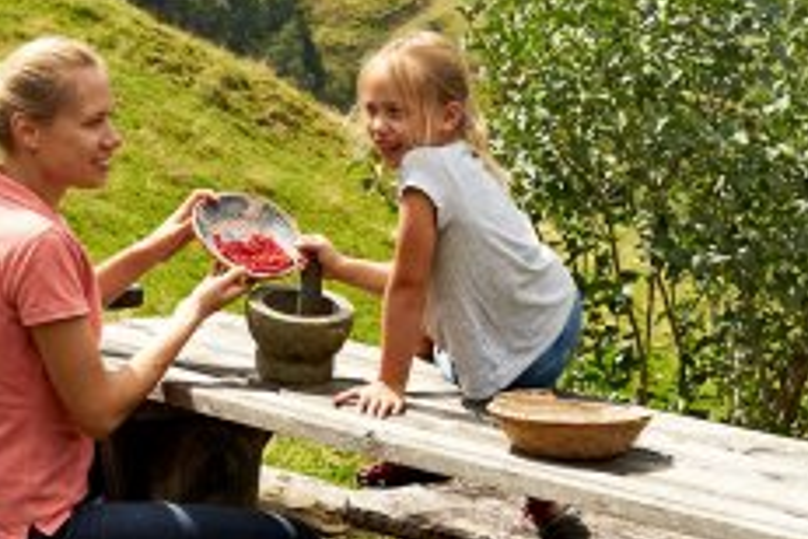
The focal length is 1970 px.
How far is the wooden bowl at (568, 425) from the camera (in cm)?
478.9
